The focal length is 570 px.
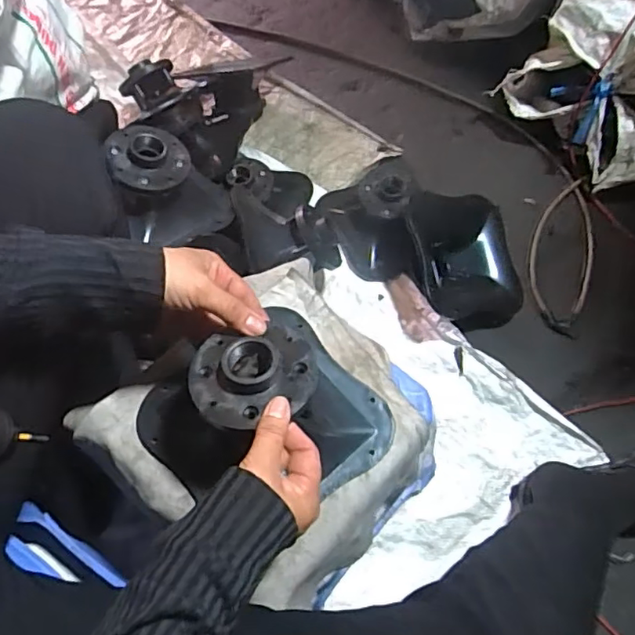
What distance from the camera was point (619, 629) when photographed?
2.201 ft

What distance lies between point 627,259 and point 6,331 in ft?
2.844

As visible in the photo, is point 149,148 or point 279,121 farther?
point 279,121

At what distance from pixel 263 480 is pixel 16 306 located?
0.201 meters

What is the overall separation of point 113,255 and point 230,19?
0.924 m

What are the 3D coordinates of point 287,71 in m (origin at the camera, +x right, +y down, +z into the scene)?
(-0.055, -0.448, 1.043)

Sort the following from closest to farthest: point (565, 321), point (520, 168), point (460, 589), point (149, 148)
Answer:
point (460, 589)
point (149, 148)
point (565, 321)
point (520, 168)

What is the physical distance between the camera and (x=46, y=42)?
0.612 m

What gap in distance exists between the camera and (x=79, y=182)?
534mm

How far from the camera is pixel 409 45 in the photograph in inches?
42.77

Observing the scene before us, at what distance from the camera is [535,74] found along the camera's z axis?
89.6 cm

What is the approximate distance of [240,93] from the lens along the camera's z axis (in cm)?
98.7

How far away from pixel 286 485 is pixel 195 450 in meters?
0.149

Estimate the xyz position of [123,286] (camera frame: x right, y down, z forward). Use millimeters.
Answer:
(-139, -22, 410)

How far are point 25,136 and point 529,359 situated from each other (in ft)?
2.272

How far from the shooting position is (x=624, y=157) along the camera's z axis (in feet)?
2.887

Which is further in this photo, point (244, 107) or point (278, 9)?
point (278, 9)

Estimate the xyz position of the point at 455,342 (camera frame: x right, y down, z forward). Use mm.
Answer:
(191, 34, 790)

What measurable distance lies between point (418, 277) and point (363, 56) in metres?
0.516

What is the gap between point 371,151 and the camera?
99.1 cm

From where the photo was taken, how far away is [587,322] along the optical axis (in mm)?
852

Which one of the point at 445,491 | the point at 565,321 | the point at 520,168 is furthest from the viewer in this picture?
the point at 520,168

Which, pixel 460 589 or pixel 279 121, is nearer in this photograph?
pixel 460 589
